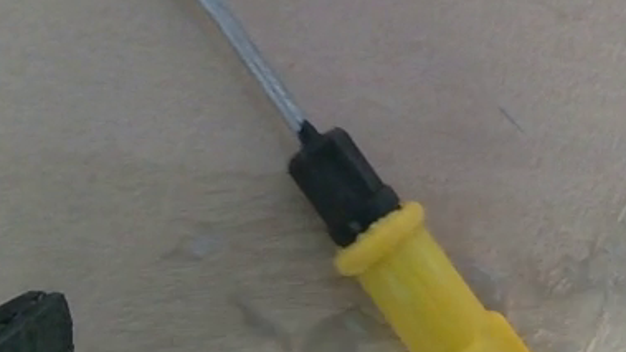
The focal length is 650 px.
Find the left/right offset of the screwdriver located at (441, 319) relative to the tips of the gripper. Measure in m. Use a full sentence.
The horizontal offset in the image from the tool tip to the screwdriver located at (441, 319) is 0.013 m right.
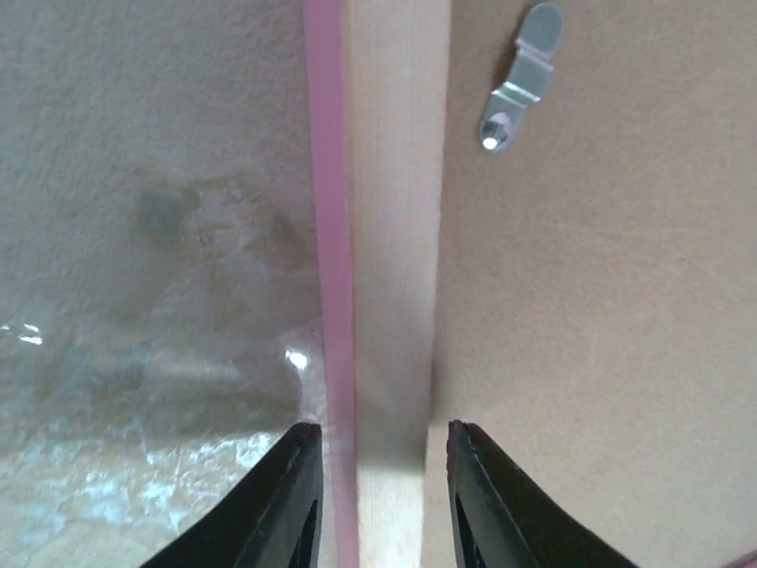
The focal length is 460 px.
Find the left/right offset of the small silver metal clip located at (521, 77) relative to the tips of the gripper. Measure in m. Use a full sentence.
The horizontal offset in the image from the tool tip to the small silver metal clip located at (521, 77) is 0.023 m right.
